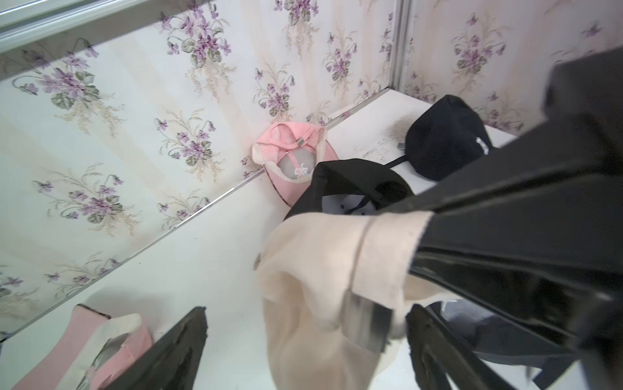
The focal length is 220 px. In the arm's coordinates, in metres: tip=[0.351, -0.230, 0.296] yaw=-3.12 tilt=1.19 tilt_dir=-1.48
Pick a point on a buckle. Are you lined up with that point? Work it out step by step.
Buckle: pixel (366, 320)
Where the gripper would land if lowered vertically: (308, 317)
Gap right in the picture ~ 0.024 m
Gap up in the picture ~ -0.005 m
Picture right, in the arm's axes = (cos(yaw), sin(yaw)) = (cos(-3.12), sin(-3.12)) = (-1.000, -0.022)
Picture up, in the arm's axes = (-sin(yaw), cos(yaw)) = (0.022, -1.000)
Move = gap right * picture right + gap up * picture up = 0.024 * (-1.000, -0.022) + (-0.005) * (0.022, -1.000) = (-0.024, 0.004) m
Goal = tip + move = (0.351, -0.230) + (-0.024, 0.004) = (0.327, -0.226) m
Distance to move = sqrt((-0.024)**2 + 0.004**2) = 0.024 m
Lined up (within 0.02 m)? 0.024 >= 0.02, so no
